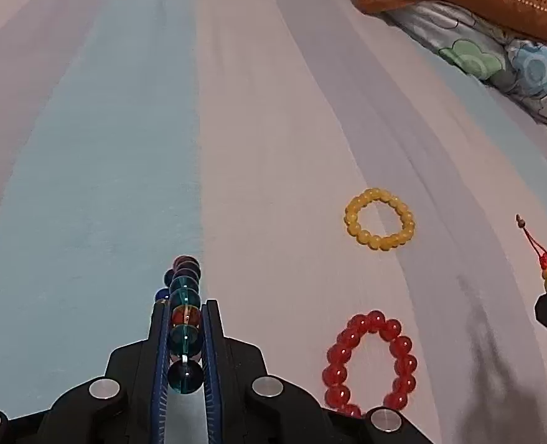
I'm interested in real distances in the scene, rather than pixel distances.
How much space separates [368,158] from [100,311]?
0.930 ft

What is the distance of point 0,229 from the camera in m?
0.207

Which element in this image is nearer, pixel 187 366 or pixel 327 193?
pixel 187 366

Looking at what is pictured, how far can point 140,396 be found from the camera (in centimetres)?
7.2

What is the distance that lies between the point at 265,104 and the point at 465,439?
1.150 ft

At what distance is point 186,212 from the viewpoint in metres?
0.263

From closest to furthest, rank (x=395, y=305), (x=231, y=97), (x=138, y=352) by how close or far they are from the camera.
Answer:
(x=138, y=352)
(x=395, y=305)
(x=231, y=97)

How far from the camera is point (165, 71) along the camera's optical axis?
38.4cm

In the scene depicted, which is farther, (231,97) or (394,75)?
(394,75)

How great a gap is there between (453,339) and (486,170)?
273mm

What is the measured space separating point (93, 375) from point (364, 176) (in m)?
0.277

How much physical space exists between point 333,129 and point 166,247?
0.229m

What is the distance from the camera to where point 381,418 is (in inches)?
2.69

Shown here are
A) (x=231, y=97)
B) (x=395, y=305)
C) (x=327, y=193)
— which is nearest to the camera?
(x=395, y=305)

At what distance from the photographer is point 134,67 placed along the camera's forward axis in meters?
0.376

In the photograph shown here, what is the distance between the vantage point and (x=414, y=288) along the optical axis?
0.278 meters

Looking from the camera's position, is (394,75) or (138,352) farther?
(394,75)

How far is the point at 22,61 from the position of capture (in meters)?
0.344

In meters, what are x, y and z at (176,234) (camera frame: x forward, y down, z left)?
(0.248, 0.008, 0.064)

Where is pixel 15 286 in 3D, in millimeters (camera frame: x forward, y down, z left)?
(189, 40, 152)

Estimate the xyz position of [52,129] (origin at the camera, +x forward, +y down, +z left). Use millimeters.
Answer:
(282, -82, 186)

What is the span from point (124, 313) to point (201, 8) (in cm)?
51.2

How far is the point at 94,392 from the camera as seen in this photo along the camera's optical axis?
6.6 centimetres
